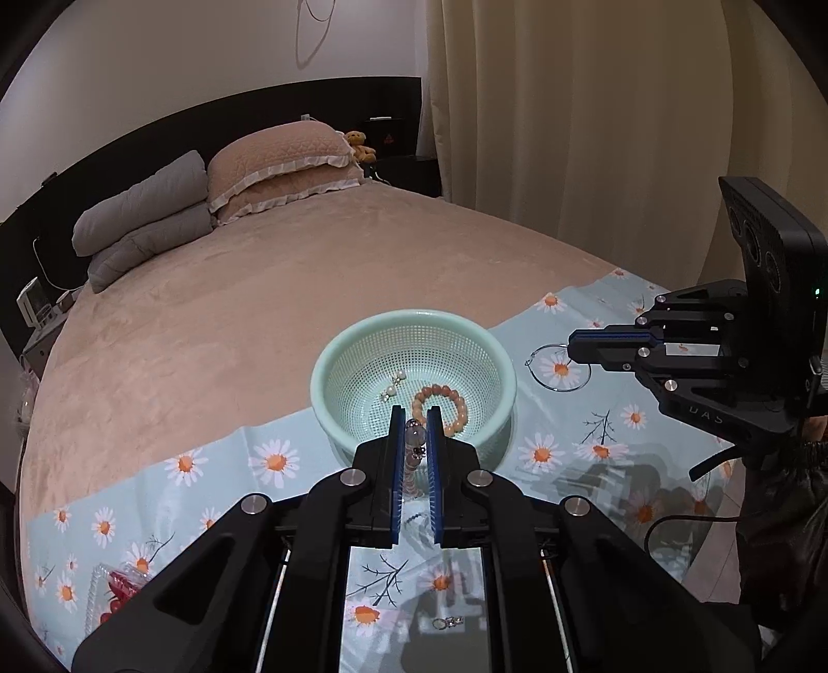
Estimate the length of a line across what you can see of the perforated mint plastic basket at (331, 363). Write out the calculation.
Physical span ≈ 20.6 cm
Edges: (310, 385), (516, 390)
Span in the image = sqrt((516 - 310)^2 + (390 - 385)^2) = 206 px
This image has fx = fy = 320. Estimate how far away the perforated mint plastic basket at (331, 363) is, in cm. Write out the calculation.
Distance from the camera = focal length * physical span / span in the image = 320 * 20.6 / 206 = 32.0 cm
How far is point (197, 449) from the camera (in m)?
0.312
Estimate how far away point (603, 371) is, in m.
0.396
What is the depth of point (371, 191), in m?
1.179
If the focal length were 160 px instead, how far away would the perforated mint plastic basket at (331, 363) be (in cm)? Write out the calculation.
Distance from the camera = focal length * physical span / span in the image = 160 * 20.6 / 206 = 16.0 cm
